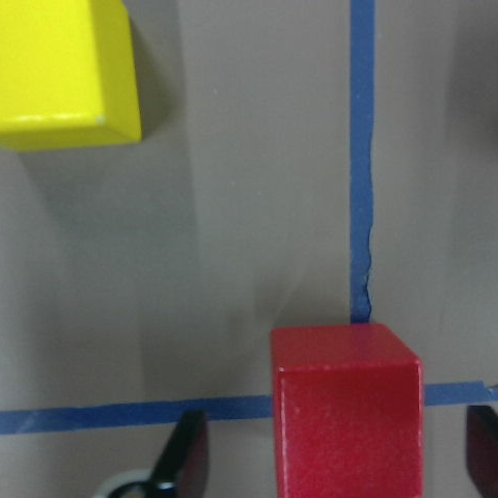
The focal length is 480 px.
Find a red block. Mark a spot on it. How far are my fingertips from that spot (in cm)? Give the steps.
Where the fingertips would meet: pixel (333, 423), depth ~ 16.0 cm
Red block: pixel (346, 410), depth ~ 15.8 cm
Ahead = object depth - fingertip depth = 15.8 - 16.0 = -0.2 cm
Right of the fingertips ~ 0.4 cm
Down from the fingertips ~ -0.5 cm
Total distance = sqrt(ahead**2 + right**2 + down**2) = sqrt((-0.2)**2 + 0.4**2 + (-0.5)**2) = 0.7 cm
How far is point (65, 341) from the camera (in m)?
0.194
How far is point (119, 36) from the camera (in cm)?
16.3
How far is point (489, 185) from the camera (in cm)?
20.1
